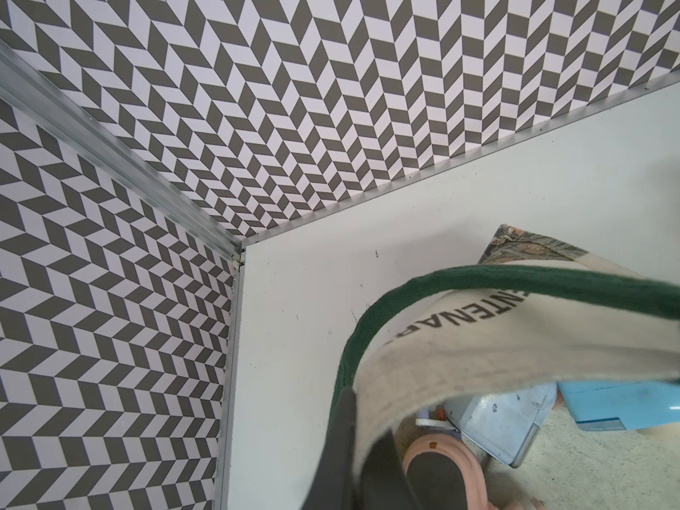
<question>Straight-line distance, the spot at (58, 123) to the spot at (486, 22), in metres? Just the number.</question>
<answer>0.594</answer>
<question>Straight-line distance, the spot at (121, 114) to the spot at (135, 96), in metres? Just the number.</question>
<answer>0.040</answer>
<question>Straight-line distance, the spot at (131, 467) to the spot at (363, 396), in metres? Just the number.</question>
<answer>0.504</answer>
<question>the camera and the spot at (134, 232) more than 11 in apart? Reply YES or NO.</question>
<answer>YES</answer>
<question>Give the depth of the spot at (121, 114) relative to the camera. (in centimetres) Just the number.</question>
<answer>41.5</answer>
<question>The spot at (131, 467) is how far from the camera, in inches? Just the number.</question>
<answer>15.4</answer>
